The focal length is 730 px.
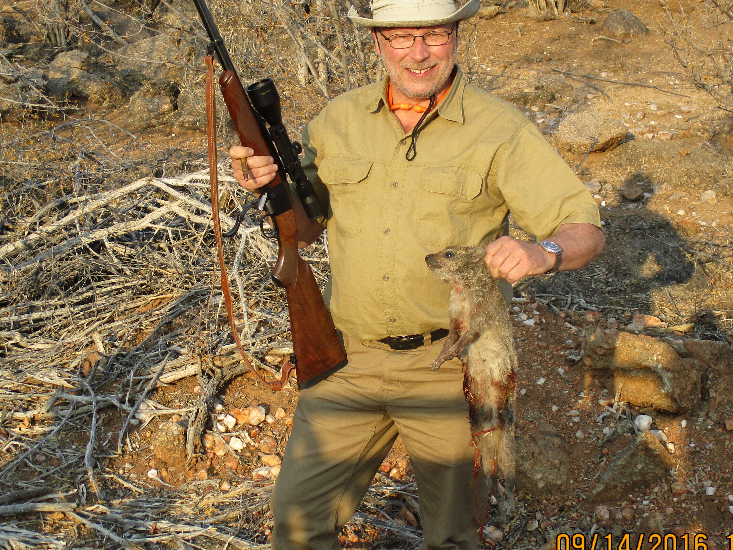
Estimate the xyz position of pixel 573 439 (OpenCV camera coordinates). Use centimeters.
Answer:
(123, 98, 437)

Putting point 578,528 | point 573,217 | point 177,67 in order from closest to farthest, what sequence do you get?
point 573,217, point 578,528, point 177,67

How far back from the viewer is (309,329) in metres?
2.87

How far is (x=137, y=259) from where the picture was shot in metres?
5.61

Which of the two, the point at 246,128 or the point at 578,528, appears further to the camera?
the point at 578,528

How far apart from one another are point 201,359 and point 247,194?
1557 mm

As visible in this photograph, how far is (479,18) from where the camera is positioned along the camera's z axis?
41.9 feet

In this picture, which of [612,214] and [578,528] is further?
[612,214]

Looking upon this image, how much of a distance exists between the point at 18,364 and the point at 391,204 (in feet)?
11.1

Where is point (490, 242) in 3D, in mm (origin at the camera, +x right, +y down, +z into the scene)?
(487, -130, 2856)

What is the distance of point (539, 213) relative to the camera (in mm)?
2570

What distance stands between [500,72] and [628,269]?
5.79 m

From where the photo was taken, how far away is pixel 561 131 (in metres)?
7.94

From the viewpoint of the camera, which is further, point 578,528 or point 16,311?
point 16,311

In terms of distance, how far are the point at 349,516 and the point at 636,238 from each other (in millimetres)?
4442

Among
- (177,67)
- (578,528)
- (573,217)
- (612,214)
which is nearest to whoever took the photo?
(573,217)

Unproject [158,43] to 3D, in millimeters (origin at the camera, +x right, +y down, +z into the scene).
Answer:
(-3131, -3483, 10853)

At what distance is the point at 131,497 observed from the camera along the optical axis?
4.04 m

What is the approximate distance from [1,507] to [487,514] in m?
2.56

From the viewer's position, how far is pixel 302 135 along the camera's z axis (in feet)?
10.2

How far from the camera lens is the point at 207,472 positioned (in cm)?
430

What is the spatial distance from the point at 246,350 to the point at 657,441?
261cm

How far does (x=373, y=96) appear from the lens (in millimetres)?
2904
